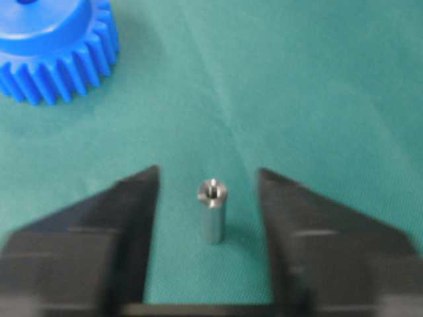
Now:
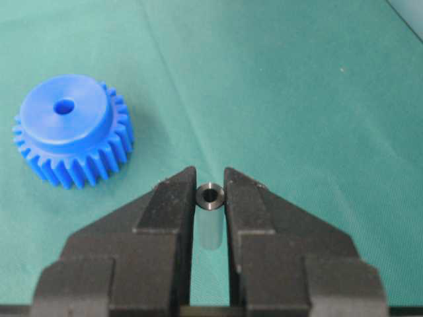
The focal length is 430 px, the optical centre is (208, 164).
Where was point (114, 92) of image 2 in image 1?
out of view
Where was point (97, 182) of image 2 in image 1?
[72, 98]
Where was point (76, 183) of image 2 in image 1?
[45, 97]
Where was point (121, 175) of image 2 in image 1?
[102, 90]
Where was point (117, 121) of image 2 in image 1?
[97, 18]
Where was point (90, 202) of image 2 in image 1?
[62, 121]
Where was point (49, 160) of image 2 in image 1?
[8, 63]
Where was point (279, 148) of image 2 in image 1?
[300, 63]
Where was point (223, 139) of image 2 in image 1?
[230, 50]
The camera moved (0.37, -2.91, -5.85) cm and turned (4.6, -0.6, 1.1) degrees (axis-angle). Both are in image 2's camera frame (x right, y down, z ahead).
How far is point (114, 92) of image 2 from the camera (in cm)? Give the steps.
Same point in image 1: out of view, so can't triangulate
Depth by eye: about 31.2 cm
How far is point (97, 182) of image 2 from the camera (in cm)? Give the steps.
Same point in image 1: (72, 98)
Lens distortion: small
With the camera's turn undone = (72, 98) rotated by (-4.6, 0.6, -1.1) degrees = (77, 136)
Parallax in y = 136 - 182 = -46 px
Pixels from centre = 136 - 164 = -28 px
Depth = (focal length * move down - pixels from centre * move ahead) / parallax = (430 * (-2.91) - (-28) * (-5.85)) / (-46) = (-1251.3 - 163.8) / (-46) = -1415.1 / (-46) = 30.8 cm
